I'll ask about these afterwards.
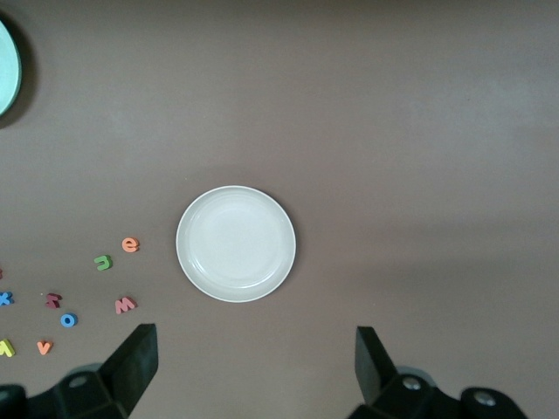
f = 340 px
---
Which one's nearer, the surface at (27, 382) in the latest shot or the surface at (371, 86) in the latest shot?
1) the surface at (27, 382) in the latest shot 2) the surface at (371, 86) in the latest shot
2) the surface at (371, 86) in the latest shot
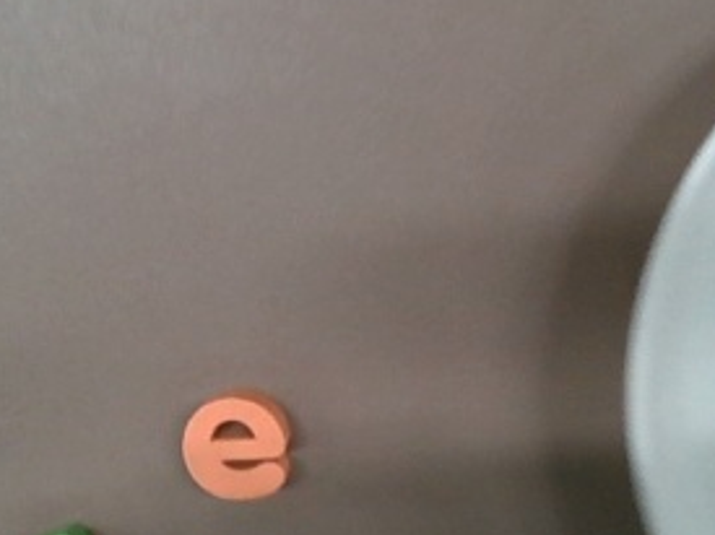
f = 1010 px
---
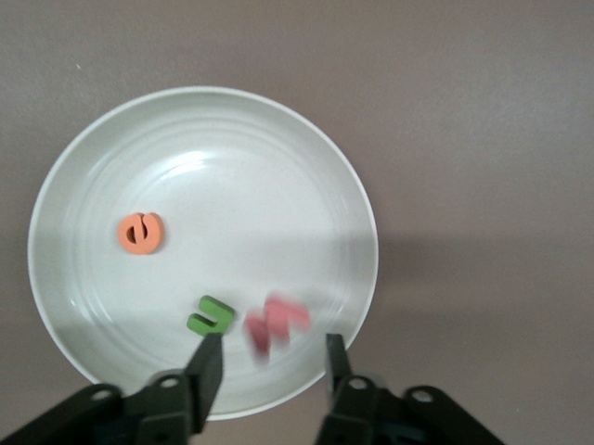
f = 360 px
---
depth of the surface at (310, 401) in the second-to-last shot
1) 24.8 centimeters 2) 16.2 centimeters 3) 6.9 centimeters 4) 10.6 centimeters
1) 24.8 centimeters
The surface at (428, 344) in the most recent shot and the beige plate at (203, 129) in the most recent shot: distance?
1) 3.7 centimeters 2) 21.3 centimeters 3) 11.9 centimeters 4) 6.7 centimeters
2) 21.3 centimeters
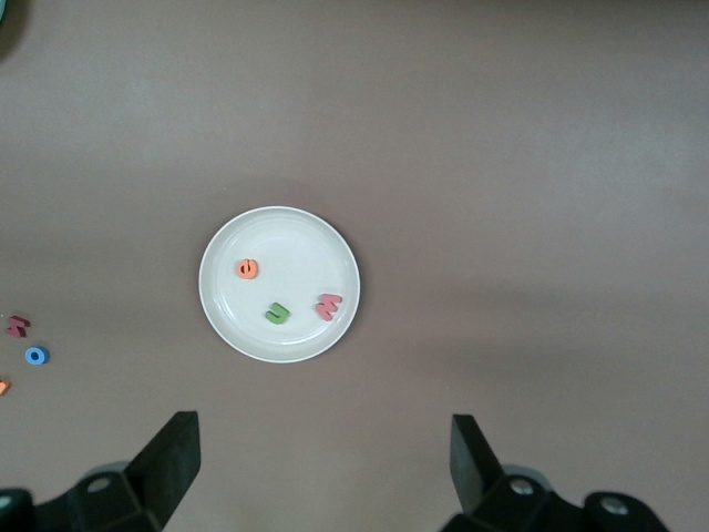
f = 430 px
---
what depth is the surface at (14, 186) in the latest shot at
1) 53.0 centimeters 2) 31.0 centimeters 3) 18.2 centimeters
1) 53.0 centimeters
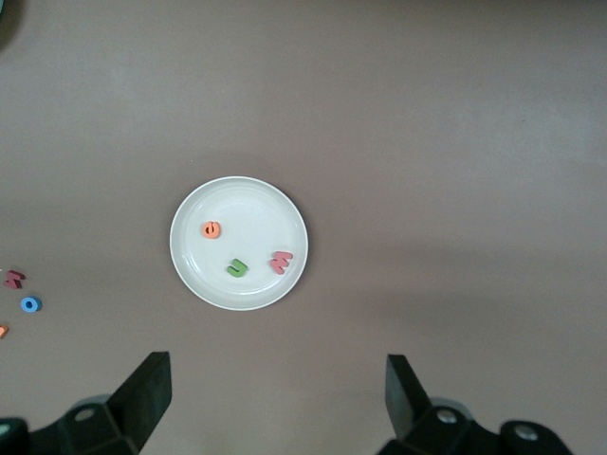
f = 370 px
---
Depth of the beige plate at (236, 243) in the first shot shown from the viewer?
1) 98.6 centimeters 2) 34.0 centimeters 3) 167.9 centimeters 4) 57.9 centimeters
4) 57.9 centimeters
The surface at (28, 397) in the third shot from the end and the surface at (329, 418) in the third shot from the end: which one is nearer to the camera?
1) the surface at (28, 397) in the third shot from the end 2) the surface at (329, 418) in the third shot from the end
2) the surface at (329, 418) in the third shot from the end
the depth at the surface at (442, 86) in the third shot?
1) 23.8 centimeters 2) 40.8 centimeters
1) 23.8 centimeters
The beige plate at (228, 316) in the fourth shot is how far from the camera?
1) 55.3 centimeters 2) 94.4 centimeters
1) 55.3 centimeters
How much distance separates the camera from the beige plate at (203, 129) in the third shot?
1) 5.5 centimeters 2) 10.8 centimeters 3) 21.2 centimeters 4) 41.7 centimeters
3) 21.2 centimeters
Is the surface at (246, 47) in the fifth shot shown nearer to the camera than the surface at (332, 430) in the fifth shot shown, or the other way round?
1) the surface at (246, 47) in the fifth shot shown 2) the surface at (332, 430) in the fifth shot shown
1) the surface at (246, 47) in the fifth shot shown
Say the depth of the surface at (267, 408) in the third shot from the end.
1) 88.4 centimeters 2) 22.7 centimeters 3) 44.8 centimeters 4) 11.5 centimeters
2) 22.7 centimeters
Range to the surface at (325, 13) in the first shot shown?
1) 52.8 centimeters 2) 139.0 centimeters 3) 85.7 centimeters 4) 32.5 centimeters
1) 52.8 centimeters
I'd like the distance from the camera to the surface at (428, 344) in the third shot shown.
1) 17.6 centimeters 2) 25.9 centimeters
2) 25.9 centimeters
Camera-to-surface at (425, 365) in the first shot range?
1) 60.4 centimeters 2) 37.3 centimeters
1) 60.4 centimeters
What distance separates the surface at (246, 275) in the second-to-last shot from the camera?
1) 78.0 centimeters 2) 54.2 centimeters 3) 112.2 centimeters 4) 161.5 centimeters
2) 54.2 centimeters
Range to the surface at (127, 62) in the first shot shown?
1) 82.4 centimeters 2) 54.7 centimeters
2) 54.7 centimeters
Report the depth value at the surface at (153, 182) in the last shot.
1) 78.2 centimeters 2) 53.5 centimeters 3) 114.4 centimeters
2) 53.5 centimeters
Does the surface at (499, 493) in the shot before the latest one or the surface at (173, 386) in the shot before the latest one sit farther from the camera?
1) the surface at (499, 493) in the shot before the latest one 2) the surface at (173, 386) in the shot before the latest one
2) the surface at (173, 386) in the shot before the latest one
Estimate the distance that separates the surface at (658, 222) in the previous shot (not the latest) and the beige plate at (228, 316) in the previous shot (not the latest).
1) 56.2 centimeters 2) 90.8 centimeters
1) 56.2 centimeters
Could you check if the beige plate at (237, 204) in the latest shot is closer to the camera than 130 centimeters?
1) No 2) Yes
2) Yes
